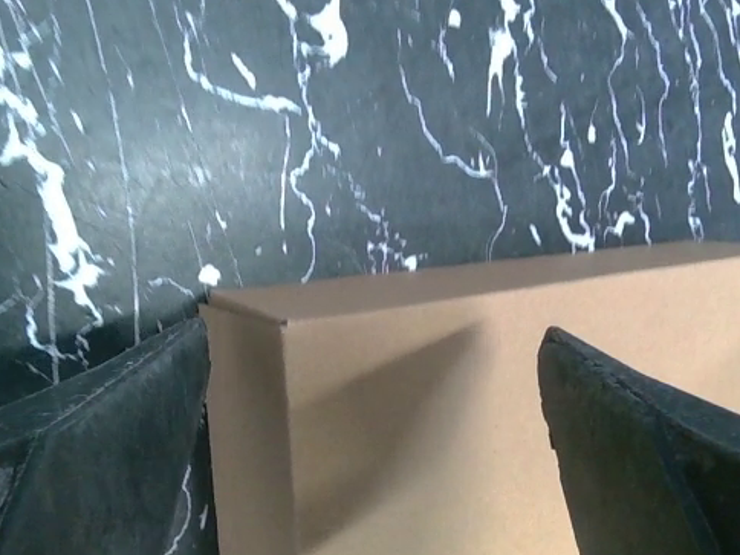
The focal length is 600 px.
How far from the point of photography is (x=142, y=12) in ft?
0.559

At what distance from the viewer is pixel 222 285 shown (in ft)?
0.617

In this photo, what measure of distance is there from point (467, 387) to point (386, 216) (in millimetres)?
80

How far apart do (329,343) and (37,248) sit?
8.6 cm

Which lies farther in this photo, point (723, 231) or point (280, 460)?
point (723, 231)

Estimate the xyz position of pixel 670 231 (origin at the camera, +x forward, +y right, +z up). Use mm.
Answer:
(313, 159, 24)

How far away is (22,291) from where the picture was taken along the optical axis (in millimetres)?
159

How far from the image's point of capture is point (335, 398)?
140 millimetres

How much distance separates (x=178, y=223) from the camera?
0.180 metres

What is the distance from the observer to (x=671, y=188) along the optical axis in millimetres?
311

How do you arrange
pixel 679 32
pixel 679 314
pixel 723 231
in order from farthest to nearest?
1. pixel 723 231
2. pixel 679 32
3. pixel 679 314

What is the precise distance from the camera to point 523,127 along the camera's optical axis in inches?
9.91

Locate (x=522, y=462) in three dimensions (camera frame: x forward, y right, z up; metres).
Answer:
(0.173, 0.044, -0.053)

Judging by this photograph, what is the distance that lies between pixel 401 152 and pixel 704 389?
0.146 meters

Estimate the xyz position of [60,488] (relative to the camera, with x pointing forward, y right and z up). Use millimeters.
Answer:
(82, -42, -29)

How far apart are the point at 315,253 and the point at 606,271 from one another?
9.8cm

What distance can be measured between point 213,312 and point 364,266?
2.41 inches

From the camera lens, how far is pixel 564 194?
0.879 feet

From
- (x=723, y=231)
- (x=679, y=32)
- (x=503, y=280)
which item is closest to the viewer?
(x=503, y=280)

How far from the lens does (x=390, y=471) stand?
5.87 inches

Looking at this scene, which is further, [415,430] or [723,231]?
[723,231]

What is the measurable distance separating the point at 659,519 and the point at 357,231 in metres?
0.145

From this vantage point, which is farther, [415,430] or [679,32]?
[679,32]
